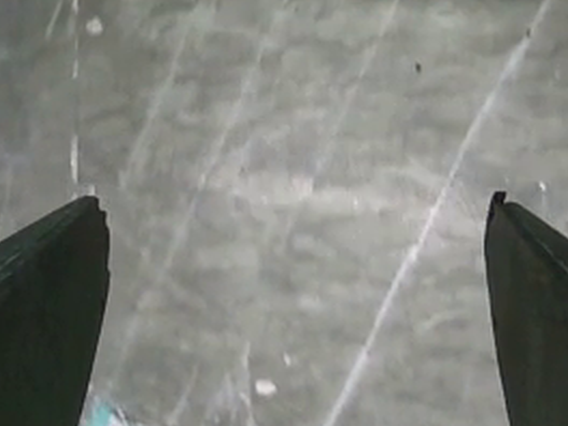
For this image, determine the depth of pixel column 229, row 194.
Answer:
Looking through the camera, pixel column 229, row 194 is about 295 mm away.
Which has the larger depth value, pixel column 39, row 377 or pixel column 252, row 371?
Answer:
Measured from the camera, the farther of pixel column 39, row 377 and pixel column 252, row 371 is pixel column 252, row 371.
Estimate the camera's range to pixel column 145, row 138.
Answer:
In this image, the depth of pixel column 145, row 138 is roughly 306 mm.
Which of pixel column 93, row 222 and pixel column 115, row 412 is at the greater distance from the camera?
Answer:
Of pixel column 93, row 222 and pixel column 115, row 412, the one farther from the camera is pixel column 115, row 412.
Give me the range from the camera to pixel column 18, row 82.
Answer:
The photo places pixel column 18, row 82 at a depth of 327 mm.
